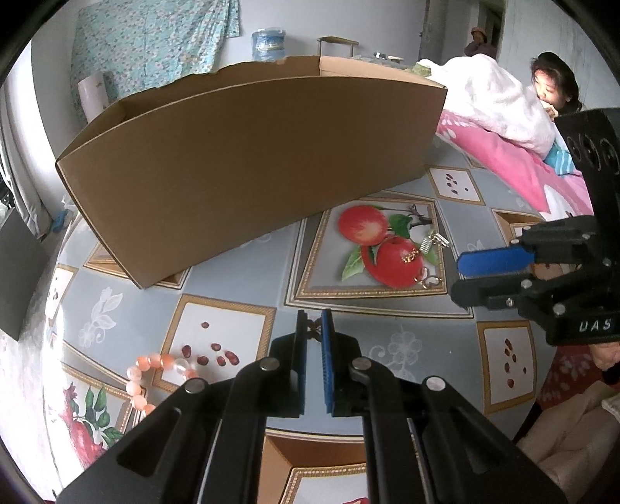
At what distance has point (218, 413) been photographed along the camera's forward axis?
2.50 inches

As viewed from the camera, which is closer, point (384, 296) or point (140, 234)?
point (140, 234)

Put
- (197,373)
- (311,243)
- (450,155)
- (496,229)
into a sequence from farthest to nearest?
(450,155) → (496,229) → (311,243) → (197,373)

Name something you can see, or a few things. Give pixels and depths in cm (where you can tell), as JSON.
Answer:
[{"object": "long open cardboard box", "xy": [252, 162], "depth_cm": 12.8}, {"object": "small gold charm", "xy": [315, 330]}, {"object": "pink blanket", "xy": [500, 154], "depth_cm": 27.2}, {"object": "pink bead bracelet", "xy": [155, 372]}, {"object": "person", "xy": [550, 88]}, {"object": "patterned tablecloth", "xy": [233, 278], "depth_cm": 15.8}]

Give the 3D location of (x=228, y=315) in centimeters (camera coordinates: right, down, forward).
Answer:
(-5.1, 3.4, 14.1)

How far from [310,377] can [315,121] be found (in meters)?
0.15

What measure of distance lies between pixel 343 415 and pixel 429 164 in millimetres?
300

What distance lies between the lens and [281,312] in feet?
0.47

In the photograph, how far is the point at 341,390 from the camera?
72 millimetres

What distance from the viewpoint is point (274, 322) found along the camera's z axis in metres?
0.14

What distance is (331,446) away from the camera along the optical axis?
0.10m

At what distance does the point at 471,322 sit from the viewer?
13.9 centimetres

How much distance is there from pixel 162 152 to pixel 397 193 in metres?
0.21

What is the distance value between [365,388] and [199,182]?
0.419 feet

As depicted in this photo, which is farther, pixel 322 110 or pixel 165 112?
pixel 322 110

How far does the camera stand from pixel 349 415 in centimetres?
6.7

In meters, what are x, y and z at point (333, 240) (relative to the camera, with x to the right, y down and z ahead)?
(0.018, -0.016, 0.182)

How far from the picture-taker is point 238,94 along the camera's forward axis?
0.299 ft
